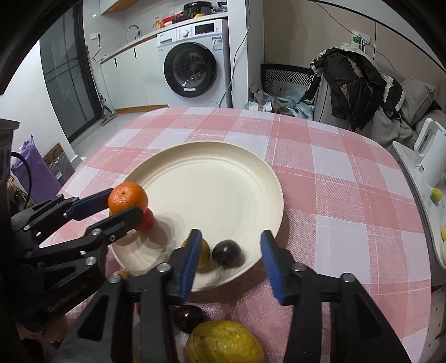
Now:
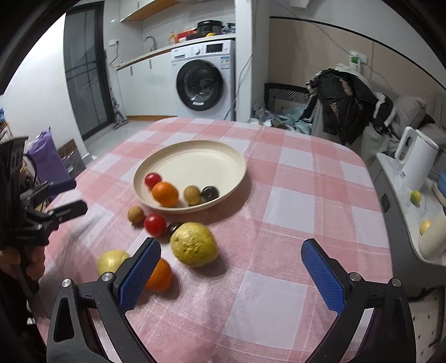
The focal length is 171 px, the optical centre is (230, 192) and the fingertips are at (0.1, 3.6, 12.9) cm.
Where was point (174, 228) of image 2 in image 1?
[190, 315]
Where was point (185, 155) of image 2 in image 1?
[183, 166]
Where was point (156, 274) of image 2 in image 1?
out of view
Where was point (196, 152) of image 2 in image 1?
[198, 161]
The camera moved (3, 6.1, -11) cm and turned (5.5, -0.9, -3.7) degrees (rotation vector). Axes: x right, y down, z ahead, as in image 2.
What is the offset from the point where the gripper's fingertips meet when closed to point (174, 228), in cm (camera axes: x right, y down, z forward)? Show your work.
Match in image 1: (190, 315)
Lens distortion: too large to triangulate
Depth ~ 20.2 cm
Right of the camera ~ -7.0 cm
Down from the camera ~ 4.5 cm
From the fingertips = (right, down, depth) - fingertips = (-7.0, 4.5, 20.2) - (0.1, 3.6, 12.9) = (-7.1, 0.9, 7.3) cm
Between the fingers? no
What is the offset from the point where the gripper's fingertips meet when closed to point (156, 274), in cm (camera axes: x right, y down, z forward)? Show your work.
Match in image 1: out of view, so can't triangulate
Depth ~ 14.6 cm
Right of the camera ~ -7.4 cm
Down from the camera ~ 8.3 cm
From the fingertips = (right, down, depth) - fingertips = (-7.4, 8.3, 14.6) - (0.1, 3.6, 12.9) = (-7.5, 4.7, 1.7) cm
Between the fingers? no
